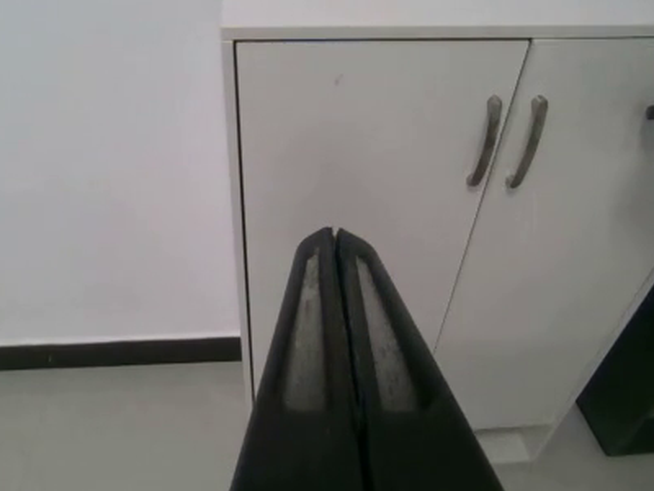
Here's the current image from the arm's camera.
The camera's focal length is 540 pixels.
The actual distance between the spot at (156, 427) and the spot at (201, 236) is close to 0.380 meters.
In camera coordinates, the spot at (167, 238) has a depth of 0.882 meters.
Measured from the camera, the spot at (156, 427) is 0.972 meters away.
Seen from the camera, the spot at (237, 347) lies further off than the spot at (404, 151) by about 0.562 meters.
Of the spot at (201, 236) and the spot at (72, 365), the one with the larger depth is the spot at (72, 365).
